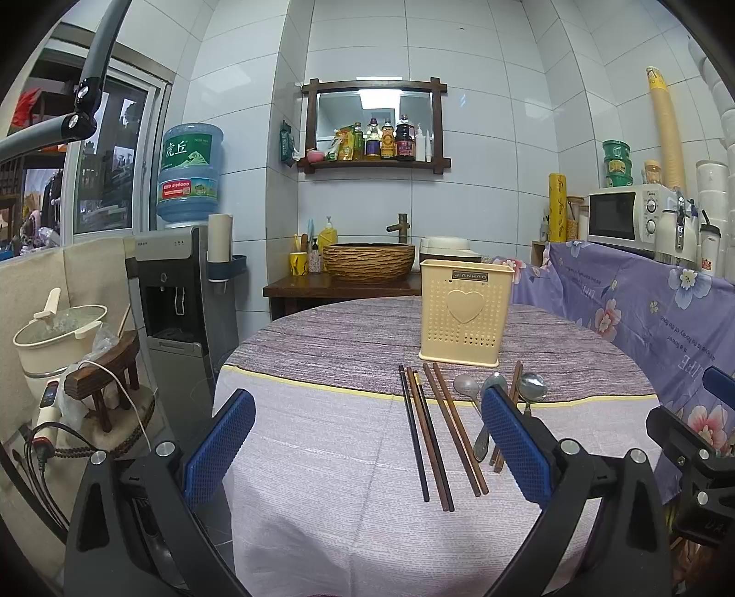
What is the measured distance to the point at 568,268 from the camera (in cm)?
100.8

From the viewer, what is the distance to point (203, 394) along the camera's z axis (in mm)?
919

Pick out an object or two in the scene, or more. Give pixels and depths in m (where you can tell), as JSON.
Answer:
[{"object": "cream perforated utensil holder", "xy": [466, 315], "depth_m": 0.406}, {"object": "grey-purple tablecloth", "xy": [330, 455], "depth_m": 0.243}, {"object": "pot", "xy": [59, 334]}, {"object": "water dispenser", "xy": [178, 294]}, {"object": "sink basin", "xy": [370, 261], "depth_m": 1.018}]

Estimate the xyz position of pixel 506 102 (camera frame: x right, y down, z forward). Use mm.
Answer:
(787, -1178, 1142)

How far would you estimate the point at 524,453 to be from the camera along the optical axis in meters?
0.069

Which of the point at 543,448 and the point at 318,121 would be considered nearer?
the point at 543,448

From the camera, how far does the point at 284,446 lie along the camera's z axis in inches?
9.93

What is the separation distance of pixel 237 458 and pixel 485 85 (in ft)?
6.088

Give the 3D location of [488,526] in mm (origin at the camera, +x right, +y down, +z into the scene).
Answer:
(91, 167, 153)

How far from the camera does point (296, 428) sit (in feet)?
0.922

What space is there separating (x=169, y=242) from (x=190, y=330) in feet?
1.082

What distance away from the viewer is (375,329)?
587mm

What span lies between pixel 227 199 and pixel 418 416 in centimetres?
111.5

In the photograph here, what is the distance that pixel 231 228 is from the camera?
2.837 feet

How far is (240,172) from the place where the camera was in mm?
976

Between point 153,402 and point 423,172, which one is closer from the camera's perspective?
point 153,402

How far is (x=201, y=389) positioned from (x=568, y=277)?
158.7cm
